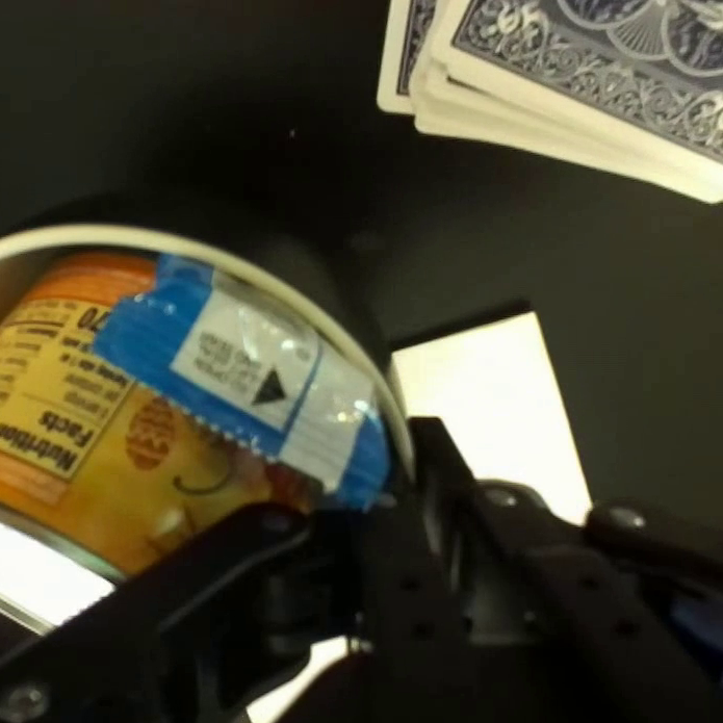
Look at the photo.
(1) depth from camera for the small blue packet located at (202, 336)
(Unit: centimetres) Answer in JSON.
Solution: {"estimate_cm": 13.0}
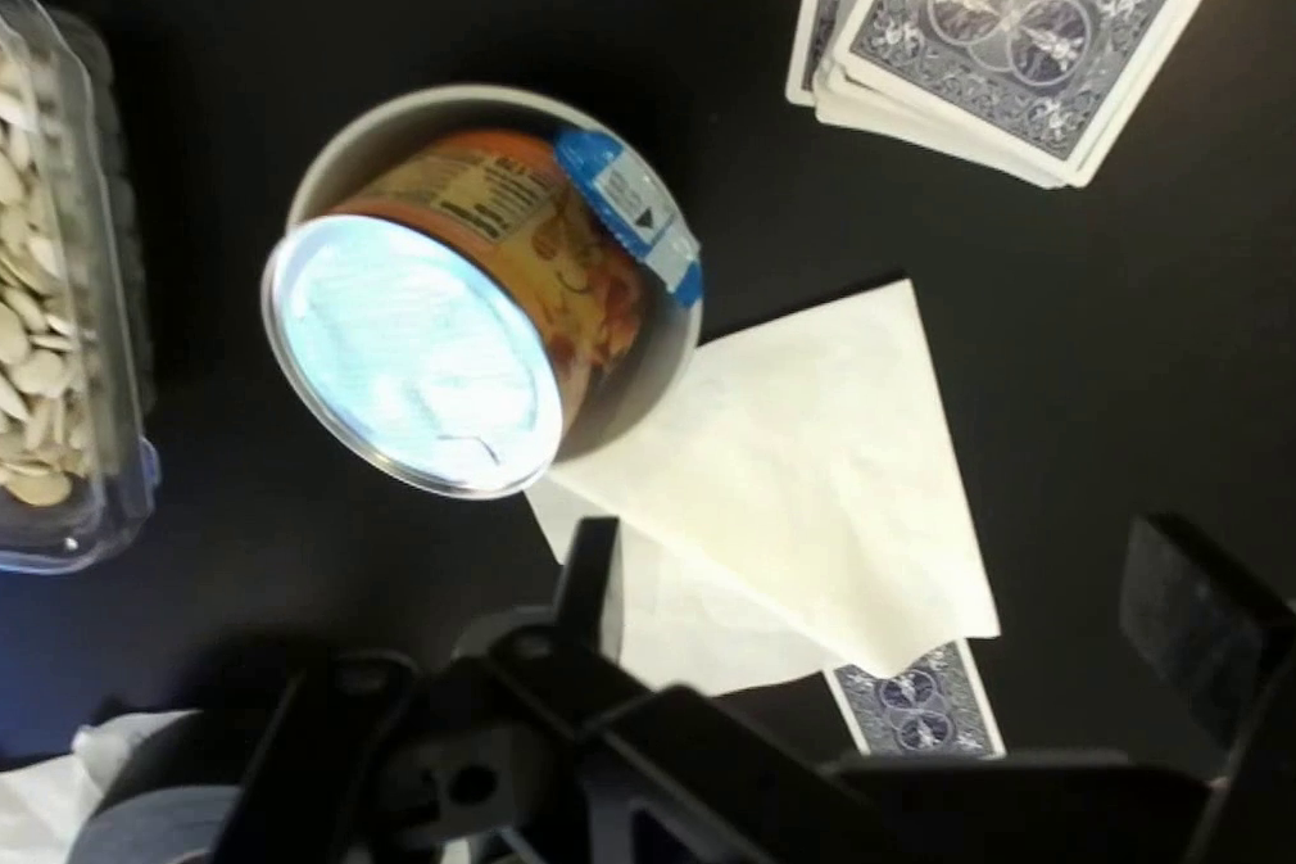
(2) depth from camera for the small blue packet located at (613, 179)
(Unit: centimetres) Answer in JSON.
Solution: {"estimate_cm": 22.4}
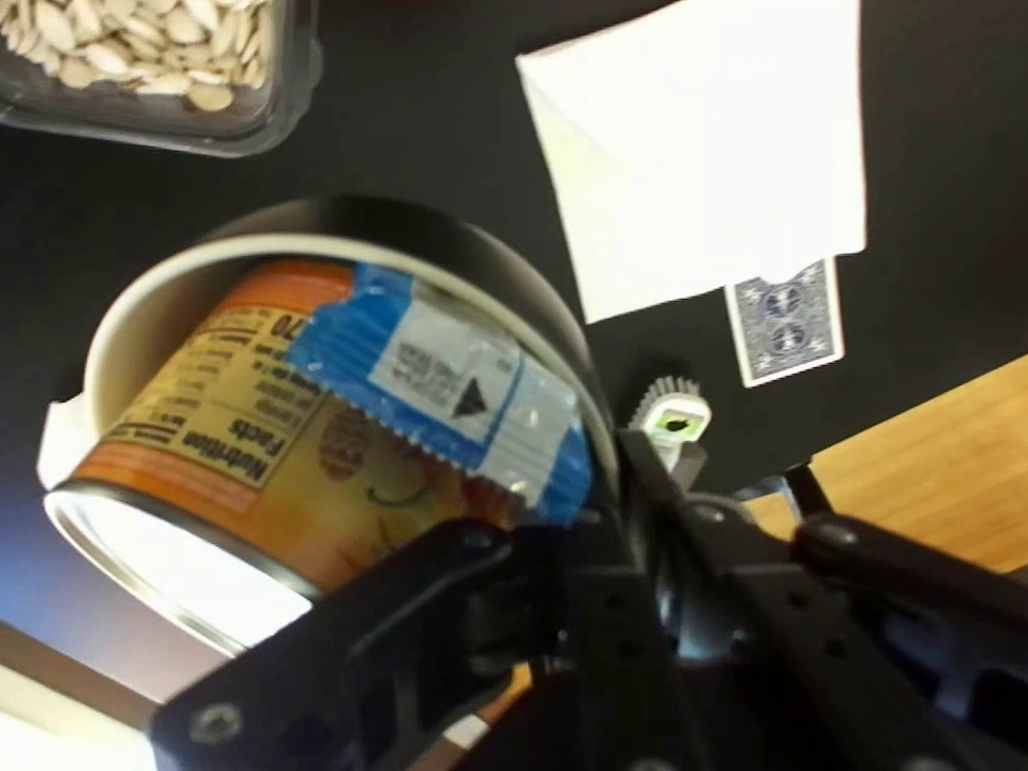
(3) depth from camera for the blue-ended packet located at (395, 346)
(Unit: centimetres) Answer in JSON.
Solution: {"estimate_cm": 13.1}
